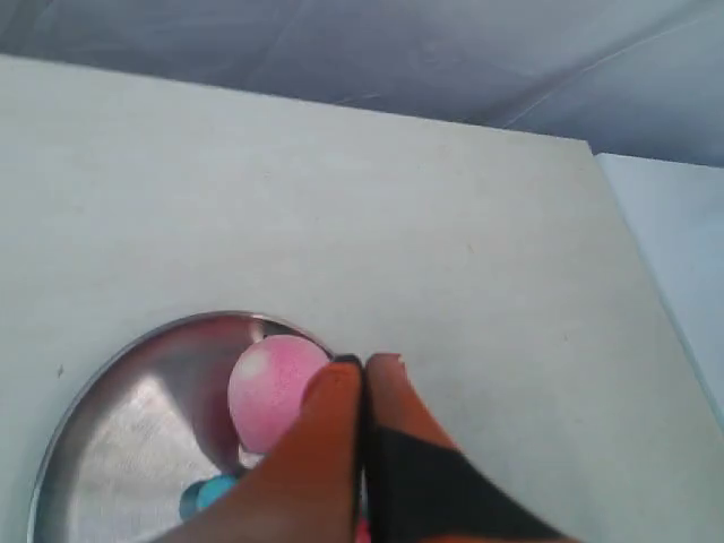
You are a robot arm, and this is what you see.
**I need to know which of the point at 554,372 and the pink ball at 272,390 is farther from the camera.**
I think the point at 554,372.

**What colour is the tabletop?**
The tabletop is a pale off-white.

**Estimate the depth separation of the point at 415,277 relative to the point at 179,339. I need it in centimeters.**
Close to 19.2 cm.

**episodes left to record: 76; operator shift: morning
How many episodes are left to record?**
76 episodes

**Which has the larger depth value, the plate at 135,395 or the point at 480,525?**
The plate at 135,395.

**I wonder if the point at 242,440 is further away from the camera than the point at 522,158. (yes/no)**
No

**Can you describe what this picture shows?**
A gripper with orange and dark fingers is over a round metal dish holding a pink rounded object and a blue-green item, on a pale tabletop.

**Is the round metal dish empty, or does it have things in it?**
The dish has things in it.

